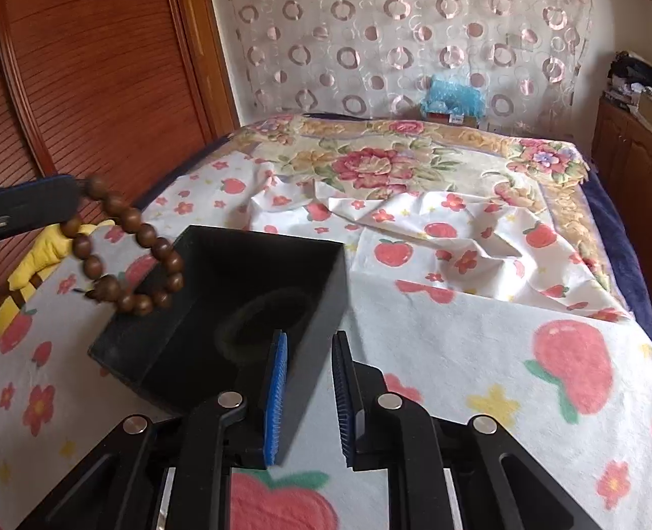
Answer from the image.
camera-to-point at (284, 454) distance ... 14.6 centimeters.
estimated 3D distance, the open black rectangular box located at (234, 307) to the point at (455, 378) ... 16.2 centimeters.
straight-line distance the point at (284, 454) to the point at (73, 298) ... 29.9 centimeters.
